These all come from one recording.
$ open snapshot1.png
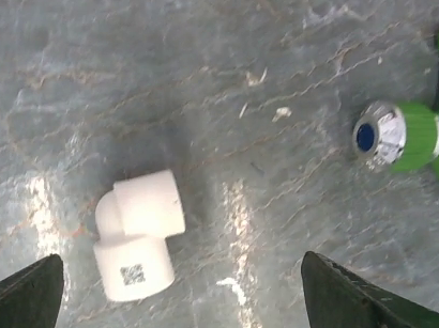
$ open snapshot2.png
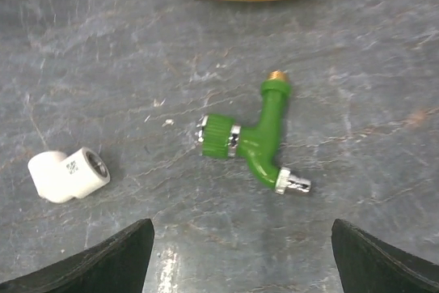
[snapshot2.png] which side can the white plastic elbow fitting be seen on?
Left.
